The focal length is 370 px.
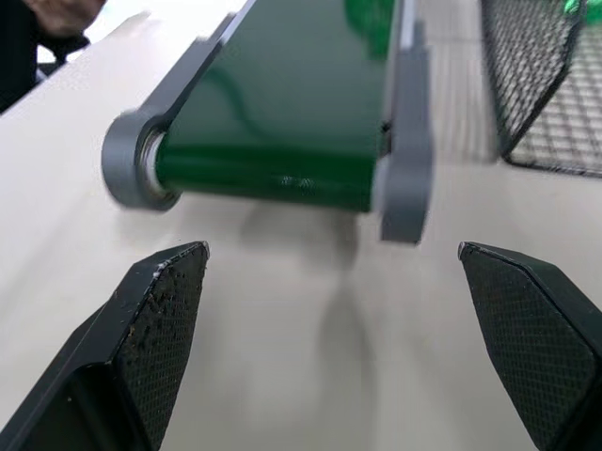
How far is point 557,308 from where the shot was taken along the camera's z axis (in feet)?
0.210

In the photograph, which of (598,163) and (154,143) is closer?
(154,143)

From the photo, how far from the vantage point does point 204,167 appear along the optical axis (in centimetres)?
12.5

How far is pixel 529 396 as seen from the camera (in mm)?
71

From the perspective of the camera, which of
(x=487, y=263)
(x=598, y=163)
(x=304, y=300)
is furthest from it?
(x=598, y=163)

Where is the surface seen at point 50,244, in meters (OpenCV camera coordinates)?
(-0.135, 0.009, 0.198)

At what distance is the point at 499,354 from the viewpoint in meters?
0.082

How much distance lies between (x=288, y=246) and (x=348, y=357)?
0.062m

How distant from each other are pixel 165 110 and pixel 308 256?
0.091 metres

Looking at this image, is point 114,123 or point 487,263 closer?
point 487,263

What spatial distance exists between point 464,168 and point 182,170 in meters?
0.164

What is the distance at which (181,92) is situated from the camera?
146 mm

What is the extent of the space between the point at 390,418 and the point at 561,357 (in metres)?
0.085

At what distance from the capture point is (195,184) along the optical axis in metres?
0.128

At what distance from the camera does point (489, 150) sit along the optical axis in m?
0.226

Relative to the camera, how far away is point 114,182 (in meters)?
0.126

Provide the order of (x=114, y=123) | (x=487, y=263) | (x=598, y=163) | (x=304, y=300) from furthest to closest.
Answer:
(x=598, y=163) > (x=304, y=300) > (x=114, y=123) > (x=487, y=263)

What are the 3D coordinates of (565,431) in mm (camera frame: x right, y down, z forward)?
(44, 34, 61)

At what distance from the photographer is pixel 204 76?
0.513ft

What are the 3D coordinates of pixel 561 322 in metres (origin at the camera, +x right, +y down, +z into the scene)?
(0.044, 0.016, 0.063)

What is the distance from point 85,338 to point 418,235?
0.298ft
